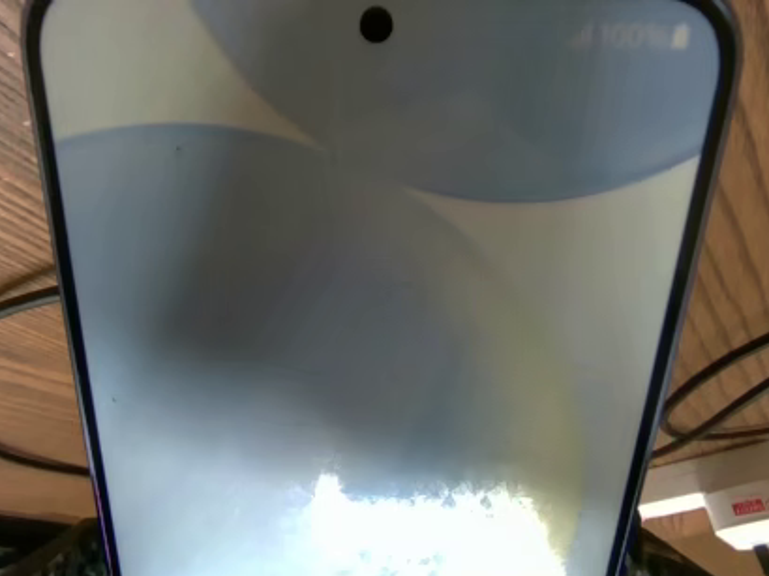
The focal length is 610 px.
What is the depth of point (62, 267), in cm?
6.7
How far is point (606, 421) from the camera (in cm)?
7.4
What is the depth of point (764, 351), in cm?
27.1
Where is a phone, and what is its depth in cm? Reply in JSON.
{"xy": [377, 186], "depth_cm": 6.2}
